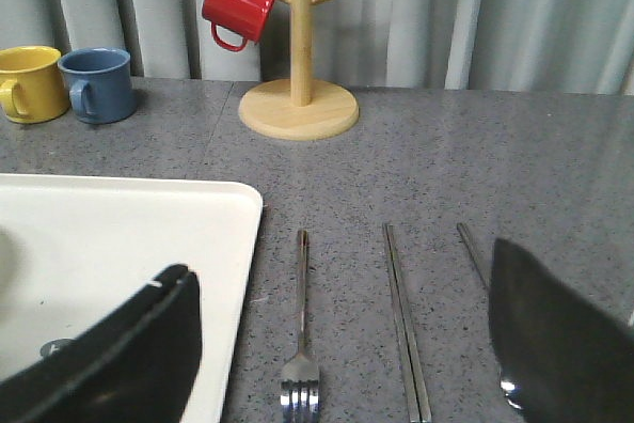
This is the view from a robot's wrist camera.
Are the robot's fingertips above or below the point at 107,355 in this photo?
Above.
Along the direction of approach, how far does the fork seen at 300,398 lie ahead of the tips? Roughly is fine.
Around 15 centimetres.
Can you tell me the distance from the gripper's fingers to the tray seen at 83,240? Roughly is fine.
Around 39 centimetres.
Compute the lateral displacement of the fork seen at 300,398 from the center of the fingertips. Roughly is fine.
3 centimetres left.
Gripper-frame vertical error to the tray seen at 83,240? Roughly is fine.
15 centimetres down.
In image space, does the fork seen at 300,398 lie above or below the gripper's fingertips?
Below.
